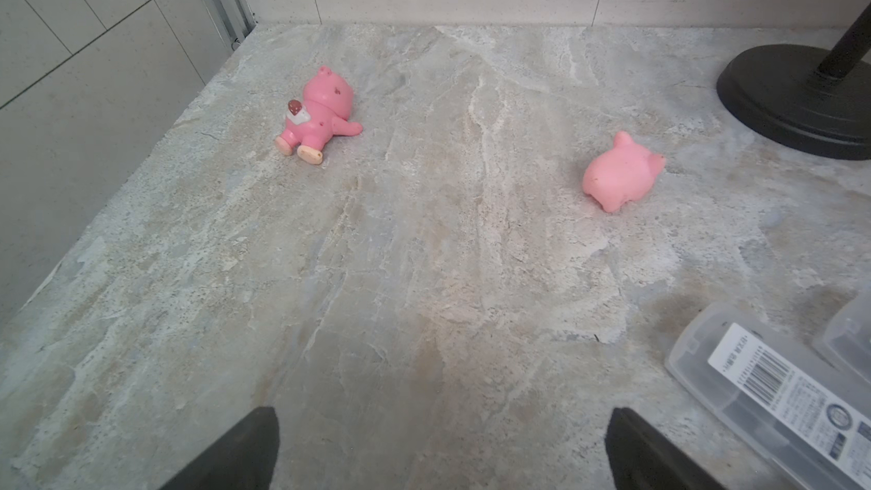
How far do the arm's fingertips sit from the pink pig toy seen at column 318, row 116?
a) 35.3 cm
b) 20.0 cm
b) 20.0 cm
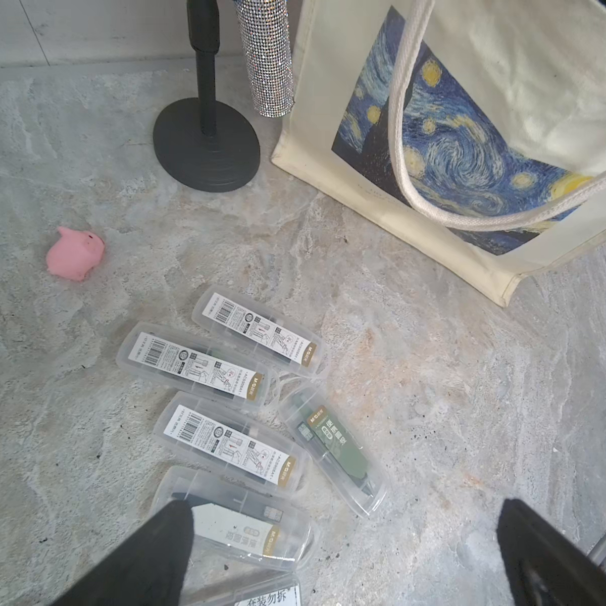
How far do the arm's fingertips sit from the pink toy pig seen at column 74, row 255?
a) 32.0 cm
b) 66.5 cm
a) 32.0 cm
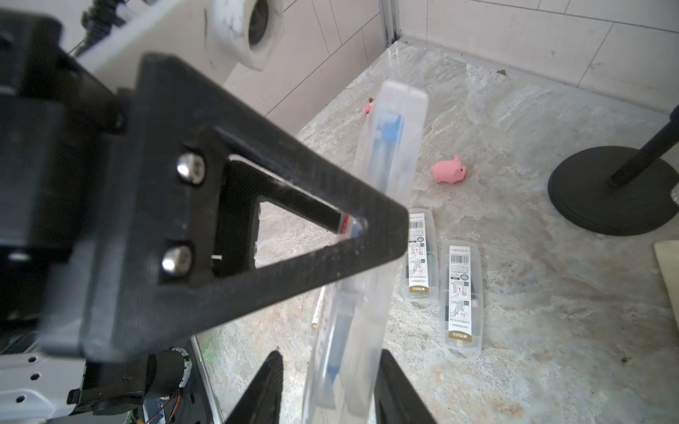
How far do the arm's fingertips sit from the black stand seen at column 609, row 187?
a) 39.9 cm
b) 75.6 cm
a) 39.9 cm
